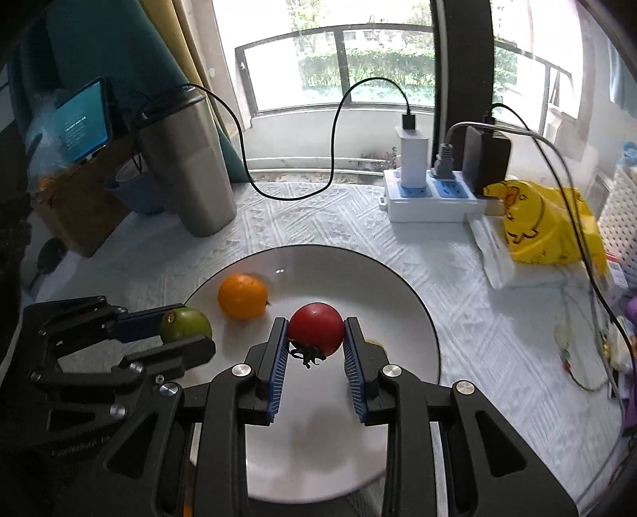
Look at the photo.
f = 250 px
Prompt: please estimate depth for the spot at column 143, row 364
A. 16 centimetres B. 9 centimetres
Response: B

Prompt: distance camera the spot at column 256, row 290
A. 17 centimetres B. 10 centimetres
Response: A

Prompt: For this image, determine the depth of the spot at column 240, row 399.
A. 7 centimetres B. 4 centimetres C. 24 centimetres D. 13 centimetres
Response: A

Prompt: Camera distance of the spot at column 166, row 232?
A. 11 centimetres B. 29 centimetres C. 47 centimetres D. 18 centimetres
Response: B

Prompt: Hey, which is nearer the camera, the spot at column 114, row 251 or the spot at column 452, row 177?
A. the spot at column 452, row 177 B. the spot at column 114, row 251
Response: A

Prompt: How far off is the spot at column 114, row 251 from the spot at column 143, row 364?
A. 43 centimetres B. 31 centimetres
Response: B

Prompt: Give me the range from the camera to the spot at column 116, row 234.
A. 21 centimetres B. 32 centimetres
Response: B

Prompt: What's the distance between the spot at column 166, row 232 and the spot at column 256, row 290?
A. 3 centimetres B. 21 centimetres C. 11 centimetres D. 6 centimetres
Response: B

